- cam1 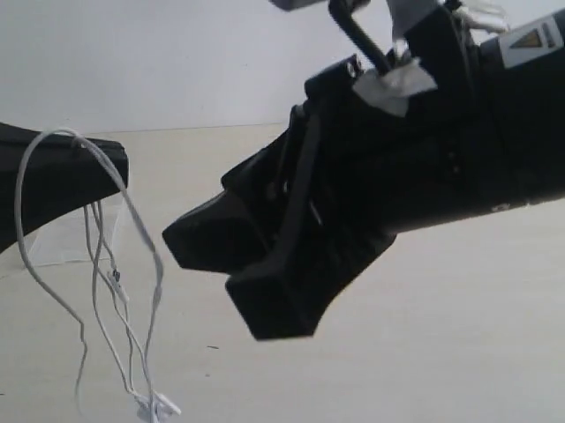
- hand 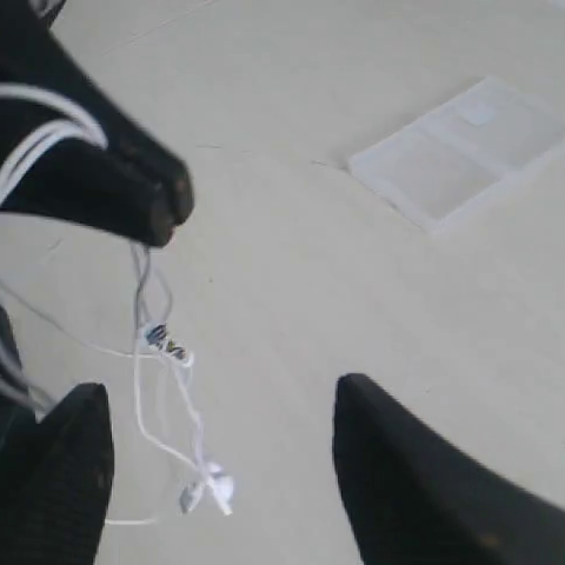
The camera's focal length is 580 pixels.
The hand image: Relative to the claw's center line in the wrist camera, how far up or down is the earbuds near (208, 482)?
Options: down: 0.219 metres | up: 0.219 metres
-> down: 0.219 metres
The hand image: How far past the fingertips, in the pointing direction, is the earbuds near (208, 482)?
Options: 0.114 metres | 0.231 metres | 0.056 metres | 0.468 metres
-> 0.231 metres
